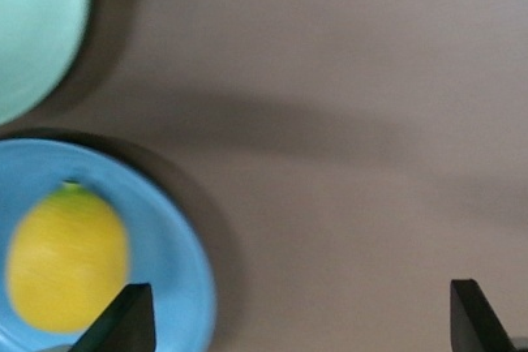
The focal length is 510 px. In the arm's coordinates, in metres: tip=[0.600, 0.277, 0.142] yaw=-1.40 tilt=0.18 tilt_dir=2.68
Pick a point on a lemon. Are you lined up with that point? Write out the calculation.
Lemon: at (68, 245)
Spot straight below the gripper: (342, 139)
Offset right in the picture ≈ -0.146 m
Offset up in the picture ≈ -0.045 m
Picture right, in the arm's axes = (cos(yaw), sin(yaw)) = (cos(-1.40), sin(-1.40)) = (0.170, -0.985)
Picture up, in the arm's axes = (-sin(yaw), cos(yaw)) = (0.985, 0.170)
Move = offset right × picture right + offset up × picture up = -0.146 × (0.170, -0.985) + (-0.045) × (0.985, 0.170) = (-0.069, 0.136) m
Target = tip + move = (0.600, 0.277) + (-0.069, 0.136) = (0.531, 0.413) m
Length of the move = √((-0.069)² + 0.136²) = 0.153 m
Lined up (within 0.02 m)? 0.153 ≥ 0.02, so no
